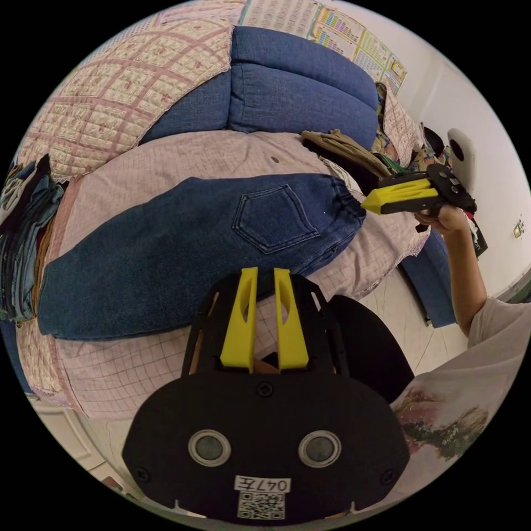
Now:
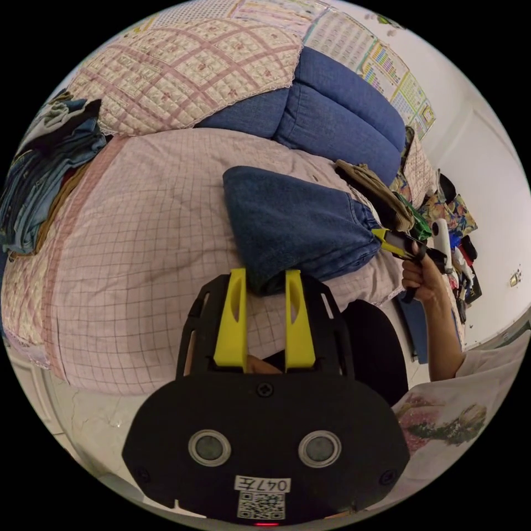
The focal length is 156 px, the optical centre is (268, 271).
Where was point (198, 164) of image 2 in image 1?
[142, 187]
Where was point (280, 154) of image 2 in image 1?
[233, 143]
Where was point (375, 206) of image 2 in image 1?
[352, 174]
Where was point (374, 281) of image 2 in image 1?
[357, 268]
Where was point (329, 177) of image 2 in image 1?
[294, 153]
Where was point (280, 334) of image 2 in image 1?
hidden
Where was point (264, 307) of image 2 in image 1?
hidden
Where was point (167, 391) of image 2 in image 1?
on the gripper
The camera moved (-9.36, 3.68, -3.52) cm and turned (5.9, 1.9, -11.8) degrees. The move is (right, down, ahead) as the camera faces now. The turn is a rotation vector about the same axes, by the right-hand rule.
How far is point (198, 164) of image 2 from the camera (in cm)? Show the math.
Match in image 1: (142, 187)
Lens distortion: too large to triangulate
Estimated depth ≈ 32.0 cm
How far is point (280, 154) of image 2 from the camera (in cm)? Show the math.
Match in image 1: (233, 143)
Lens distortion: too large to triangulate
Estimated depth ≈ 49.4 cm
